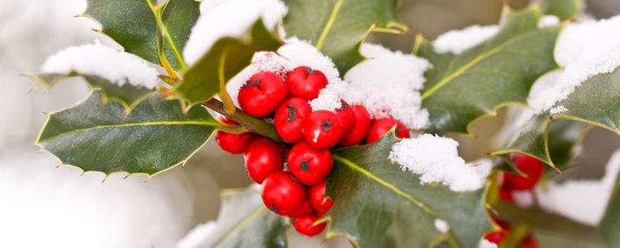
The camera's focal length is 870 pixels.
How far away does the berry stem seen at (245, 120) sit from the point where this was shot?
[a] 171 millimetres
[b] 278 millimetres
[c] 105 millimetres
[a]
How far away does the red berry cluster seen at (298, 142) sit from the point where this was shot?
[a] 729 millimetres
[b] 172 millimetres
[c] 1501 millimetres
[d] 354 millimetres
[b]
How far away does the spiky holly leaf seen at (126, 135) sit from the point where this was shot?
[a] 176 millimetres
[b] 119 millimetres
[a]
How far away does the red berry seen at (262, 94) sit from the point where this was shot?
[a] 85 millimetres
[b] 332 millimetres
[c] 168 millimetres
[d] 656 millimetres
[c]
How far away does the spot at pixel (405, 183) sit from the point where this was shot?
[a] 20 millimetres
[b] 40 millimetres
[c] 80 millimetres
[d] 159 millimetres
[d]
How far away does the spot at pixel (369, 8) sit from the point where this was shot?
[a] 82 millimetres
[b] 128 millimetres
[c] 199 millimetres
[c]
